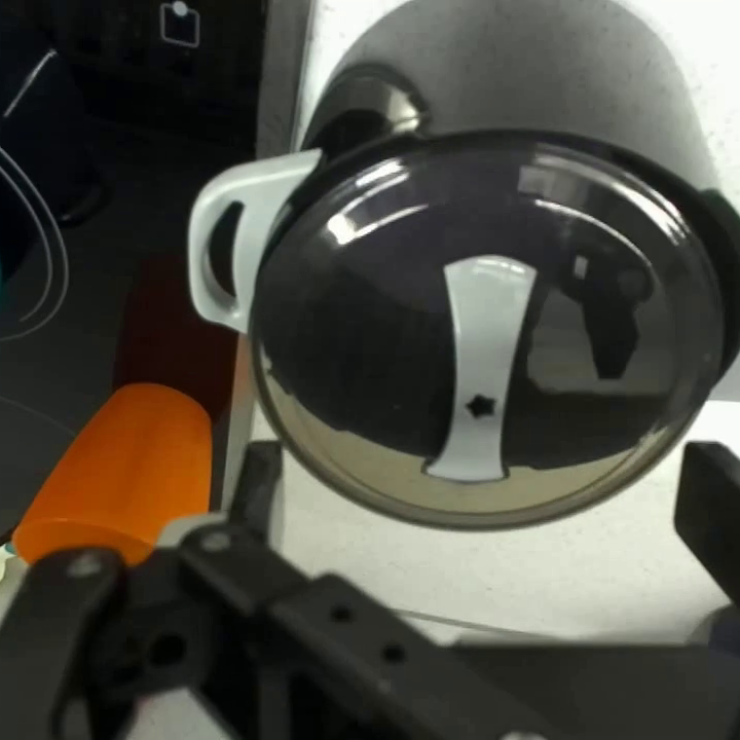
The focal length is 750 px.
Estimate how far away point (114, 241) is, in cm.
28.6
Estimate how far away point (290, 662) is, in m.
0.091
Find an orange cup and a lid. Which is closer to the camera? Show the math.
Orange cup: pixel (126, 484), depth ≈ 30.3 cm
Lid: pixel (487, 378), depth ≈ 17.3 cm
Compare the depths: 17.3 < 30.3
Answer: lid
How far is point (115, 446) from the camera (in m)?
0.319
